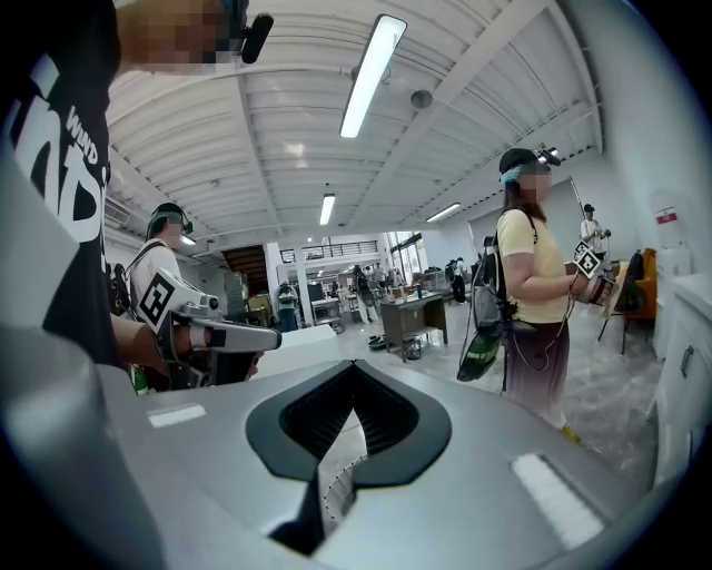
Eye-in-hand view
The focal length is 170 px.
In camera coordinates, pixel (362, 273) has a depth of 4.34 m.
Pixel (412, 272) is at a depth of 4.65 m.
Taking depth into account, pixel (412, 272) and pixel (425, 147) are 3.23 m apart.
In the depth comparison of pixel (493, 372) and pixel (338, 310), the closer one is pixel (493, 372).
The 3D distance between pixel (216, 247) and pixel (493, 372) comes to 5.89 m.
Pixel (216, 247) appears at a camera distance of 3.69 m.
